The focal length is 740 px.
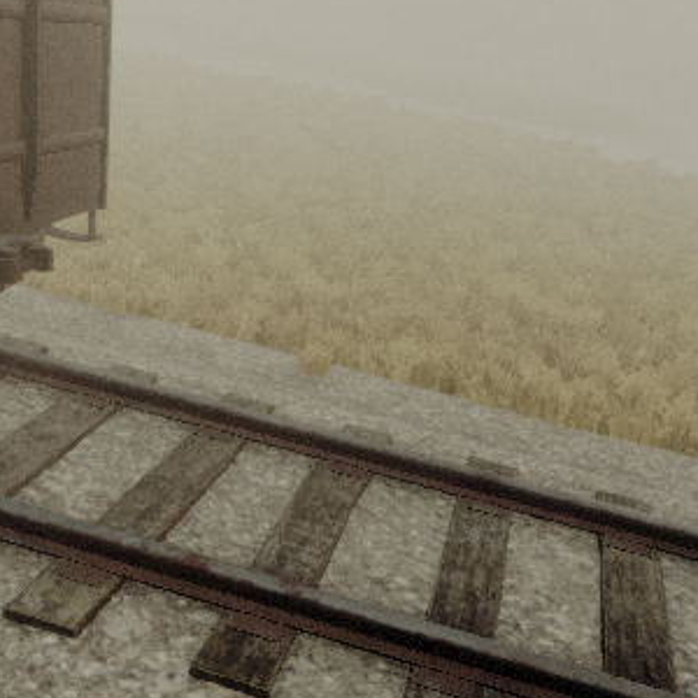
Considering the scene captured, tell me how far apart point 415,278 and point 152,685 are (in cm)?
778

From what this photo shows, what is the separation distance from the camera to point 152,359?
683 cm

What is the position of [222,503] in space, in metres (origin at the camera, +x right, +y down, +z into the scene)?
(-0.78, 0.97, 4.94)

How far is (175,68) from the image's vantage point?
30227 millimetres

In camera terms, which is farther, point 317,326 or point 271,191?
point 271,191

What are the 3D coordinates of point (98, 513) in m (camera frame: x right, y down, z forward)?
(-1.47, 0.97, 4.73)

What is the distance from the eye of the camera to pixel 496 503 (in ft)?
16.9

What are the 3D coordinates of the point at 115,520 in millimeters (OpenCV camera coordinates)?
(-1340, 982, 4606)

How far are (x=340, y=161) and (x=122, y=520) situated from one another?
13558mm

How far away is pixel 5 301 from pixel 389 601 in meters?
5.24

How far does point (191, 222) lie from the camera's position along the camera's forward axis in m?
11.7

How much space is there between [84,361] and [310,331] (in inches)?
91.9

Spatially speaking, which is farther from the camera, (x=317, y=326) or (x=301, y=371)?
(x=317, y=326)

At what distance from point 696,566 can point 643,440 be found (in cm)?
248

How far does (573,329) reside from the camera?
9.72 meters

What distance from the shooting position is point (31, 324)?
727 centimetres

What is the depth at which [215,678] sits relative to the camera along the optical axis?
3.70 m

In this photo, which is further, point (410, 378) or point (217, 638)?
point (410, 378)

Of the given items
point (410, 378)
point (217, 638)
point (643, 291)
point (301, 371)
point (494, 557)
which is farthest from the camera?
point (643, 291)

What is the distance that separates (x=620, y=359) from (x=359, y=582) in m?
5.95

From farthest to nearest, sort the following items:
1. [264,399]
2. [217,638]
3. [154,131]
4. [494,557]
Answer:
[154,131], [264,399], [494,557], [217,638]

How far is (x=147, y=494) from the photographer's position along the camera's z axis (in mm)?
4854
